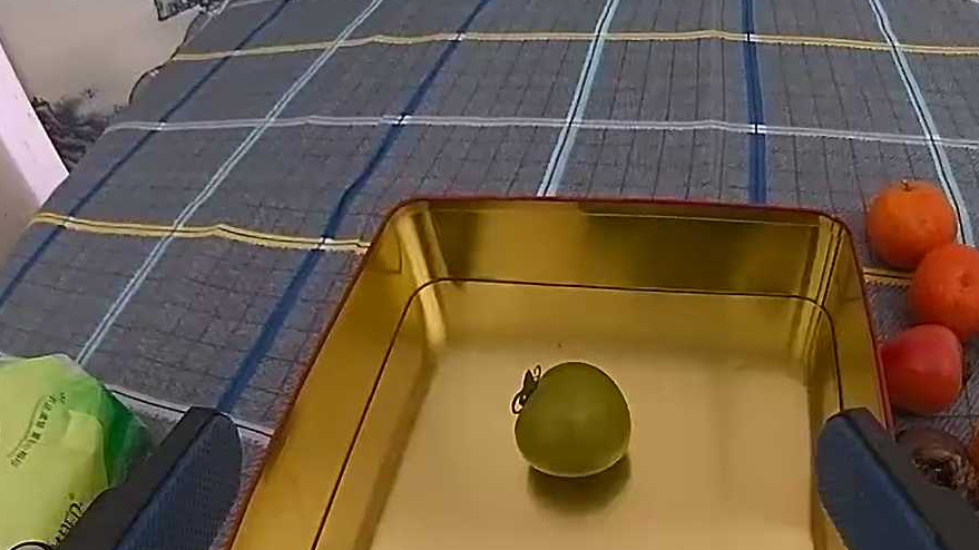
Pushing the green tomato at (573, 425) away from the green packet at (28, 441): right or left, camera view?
Right.
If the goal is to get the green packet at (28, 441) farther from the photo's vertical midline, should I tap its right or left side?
Right.
